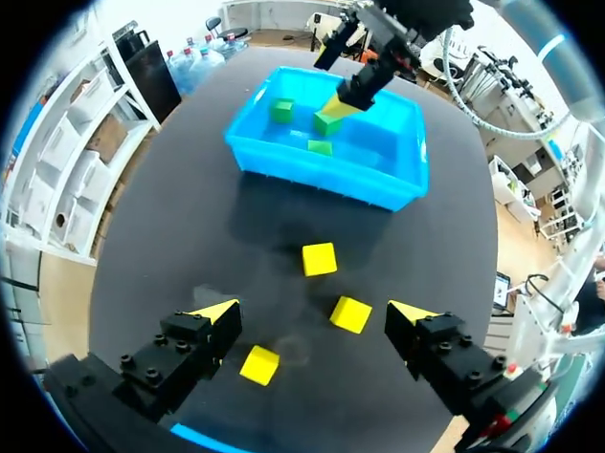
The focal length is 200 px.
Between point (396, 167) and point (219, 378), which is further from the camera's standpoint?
point (396, 167)

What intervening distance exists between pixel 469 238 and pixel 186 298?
428mm

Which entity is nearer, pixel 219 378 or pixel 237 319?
pixel 237 319

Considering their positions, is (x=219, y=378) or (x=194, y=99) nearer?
(x=219, y=378)

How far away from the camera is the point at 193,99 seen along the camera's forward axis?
1.009 ft

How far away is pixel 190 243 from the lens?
0.228 metres

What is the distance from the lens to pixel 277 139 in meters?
0.271

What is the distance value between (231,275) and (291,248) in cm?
7.8

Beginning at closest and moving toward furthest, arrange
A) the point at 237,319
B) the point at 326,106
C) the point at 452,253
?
the point at 237,319, the point at 326,106, the point at 452,253

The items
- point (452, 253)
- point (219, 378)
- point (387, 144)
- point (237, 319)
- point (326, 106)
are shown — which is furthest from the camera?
point (387, 144)

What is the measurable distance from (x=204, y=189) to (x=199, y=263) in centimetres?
10.0

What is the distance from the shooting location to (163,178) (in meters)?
0.254

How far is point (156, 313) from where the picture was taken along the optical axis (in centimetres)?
19.7

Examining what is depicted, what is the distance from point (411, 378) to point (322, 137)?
14.69 inches

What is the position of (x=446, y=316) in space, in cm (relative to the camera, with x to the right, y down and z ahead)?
(6.4, 4.0, 6.6)

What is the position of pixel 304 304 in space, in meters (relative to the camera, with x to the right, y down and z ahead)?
(0.002, 0.088, 0.215)

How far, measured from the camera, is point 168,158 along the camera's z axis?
264mm

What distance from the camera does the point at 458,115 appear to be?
0.349 m

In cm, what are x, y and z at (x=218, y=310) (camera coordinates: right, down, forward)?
(-4.3, 4.2, 9.0)

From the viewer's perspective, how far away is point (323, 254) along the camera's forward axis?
202 millimetres

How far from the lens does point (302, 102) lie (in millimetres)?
290

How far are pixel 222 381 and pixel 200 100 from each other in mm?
470

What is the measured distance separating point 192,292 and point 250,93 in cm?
35.0
